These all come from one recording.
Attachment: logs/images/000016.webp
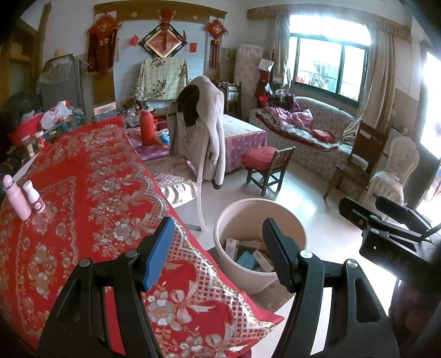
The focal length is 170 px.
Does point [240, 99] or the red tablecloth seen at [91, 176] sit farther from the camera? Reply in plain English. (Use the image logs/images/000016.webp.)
Given point [240, 99] and the red tablecloth seen at [91, 176], the farther one from the lens is point [240, 99].
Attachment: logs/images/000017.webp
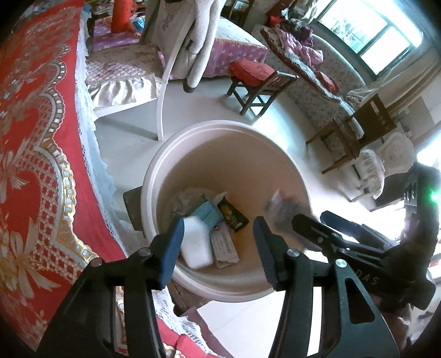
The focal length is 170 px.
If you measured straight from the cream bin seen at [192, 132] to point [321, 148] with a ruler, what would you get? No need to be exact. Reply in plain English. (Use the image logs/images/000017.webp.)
Taking depth into account, the cream bin seen at [192, 132] and point [321, 148] are 6 ft apart.
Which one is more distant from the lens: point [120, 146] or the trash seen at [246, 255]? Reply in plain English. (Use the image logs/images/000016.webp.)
Depth comparison of point [120, 146] and the trash seen at [246, 255]: the farther is point [120, 146].
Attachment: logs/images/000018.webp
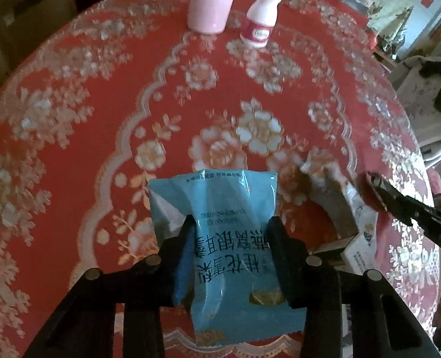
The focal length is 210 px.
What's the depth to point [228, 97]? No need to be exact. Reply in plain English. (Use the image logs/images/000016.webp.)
Point [228, 97] has a depth from the camera of 10 ft.
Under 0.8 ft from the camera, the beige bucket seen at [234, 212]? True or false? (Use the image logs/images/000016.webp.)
false
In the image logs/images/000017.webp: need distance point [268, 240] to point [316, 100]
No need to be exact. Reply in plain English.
The actual distance between point [268, 240] and point [316, 100] is close to 7 ft.
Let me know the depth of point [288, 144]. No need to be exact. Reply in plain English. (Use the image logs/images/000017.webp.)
Point [288, 144] appears at a camera distance of 5 ft.
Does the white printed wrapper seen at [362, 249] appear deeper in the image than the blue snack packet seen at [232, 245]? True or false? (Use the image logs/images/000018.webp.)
true
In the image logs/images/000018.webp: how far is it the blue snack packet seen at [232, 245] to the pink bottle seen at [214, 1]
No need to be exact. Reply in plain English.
distance from the blue snack packet seen at [232, 245] to the pink bottle seen at [214, 1] is roughly 1 ft
